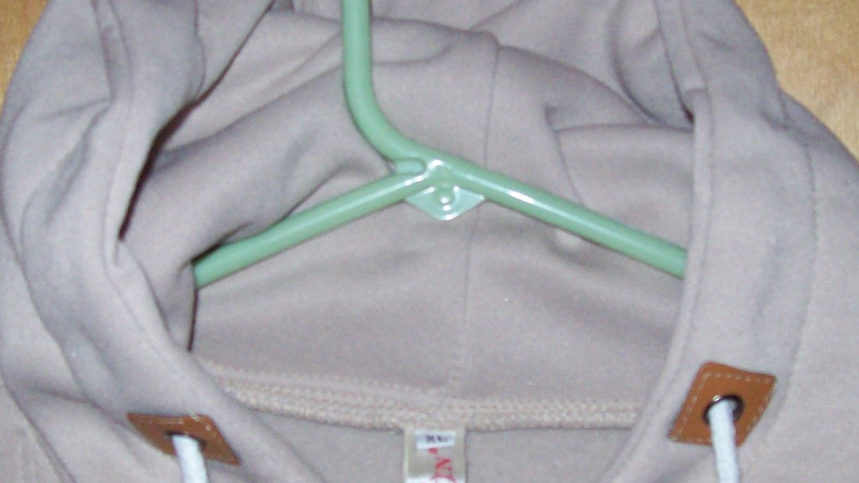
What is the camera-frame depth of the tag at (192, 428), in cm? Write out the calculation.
Opposite edges: (127, 415), (239, 463)
Actual span across the line of sight: about 3.6 cm
Span in the image = sqrt((239 - 127)^2 + (463 - 415)^2) = 122 px
Focal length: about 1520 px
Distance from the camera = focal length * actual span / span in the image = 1520 * 3.6 / 122 = 44.9 cm
